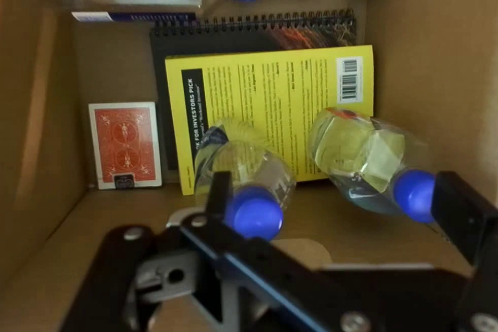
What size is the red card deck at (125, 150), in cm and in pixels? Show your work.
Actual size ~ 9.0 cm
Edge pixels: (121, 103), (129, 188)
Apparent size = sqrt((129 - 121)**2 + (188 - 103)**2) = 85 px
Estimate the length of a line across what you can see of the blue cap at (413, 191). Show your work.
Actual size ~ 3.2 cm
Edge pixels: (413, 219), (414, 169)
Apparent size = sqrt((414 - 413)**2 + (219 - 169)**2) = 50 px
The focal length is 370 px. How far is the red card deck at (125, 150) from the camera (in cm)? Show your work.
Depth = focal length * actual size / apparent size = 370 * 9.0 / 85 = 39.2 cm
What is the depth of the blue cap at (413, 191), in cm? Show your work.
Depth = focal length * actual size / apparent size = 370 * 3.2 / 50 = 23.7 cm
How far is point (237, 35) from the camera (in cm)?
38.5
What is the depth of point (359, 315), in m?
0.070
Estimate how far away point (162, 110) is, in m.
0.391
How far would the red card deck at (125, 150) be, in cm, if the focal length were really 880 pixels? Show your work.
Depth = focal length * actual size / apparent size = 880 * 9.0 / 85 = 93.2 cm
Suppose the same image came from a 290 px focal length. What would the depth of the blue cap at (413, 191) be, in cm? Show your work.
Depth = focal length * actual size / apparent size = 290 * 3.2 / 50 = 18.6 cm
